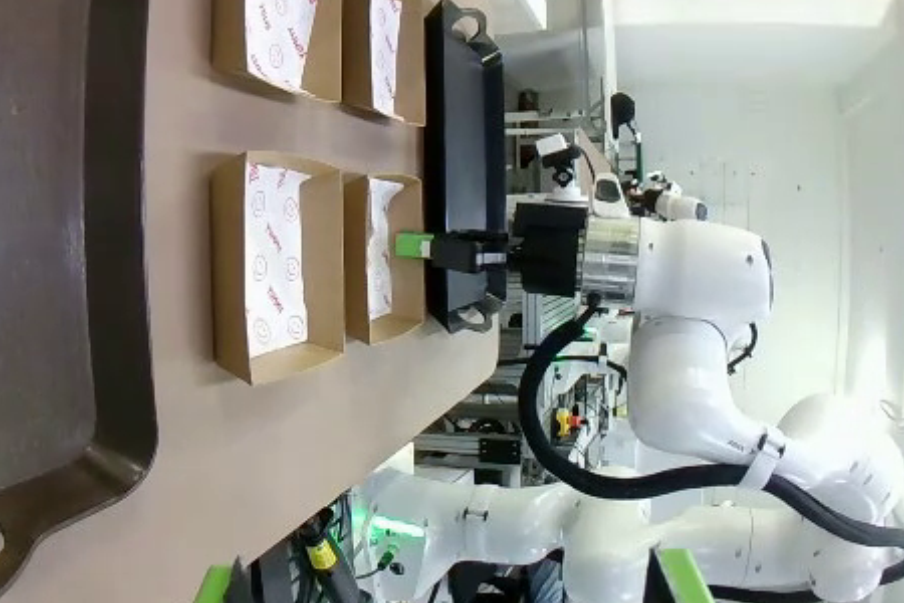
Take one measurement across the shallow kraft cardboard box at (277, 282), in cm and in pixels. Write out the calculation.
True size ≈ 15.6 cm
Edges: (276, 153), (279, 378)
Size in the image = √((279 - 276)² + (378 - 153)²) = 225 px
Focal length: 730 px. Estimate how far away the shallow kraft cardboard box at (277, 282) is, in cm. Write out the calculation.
Distance = focal length × true size / size in the image = 730 × 15.6 / 225 = 50.6 cm
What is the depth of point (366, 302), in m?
0.629
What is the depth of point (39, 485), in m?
0.295
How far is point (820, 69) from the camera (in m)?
3.948
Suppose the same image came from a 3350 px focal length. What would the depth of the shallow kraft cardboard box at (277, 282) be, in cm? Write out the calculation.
Distance = focal length × true size / size in the image = 3350 × 15.6 / 225 = 232.3 cm
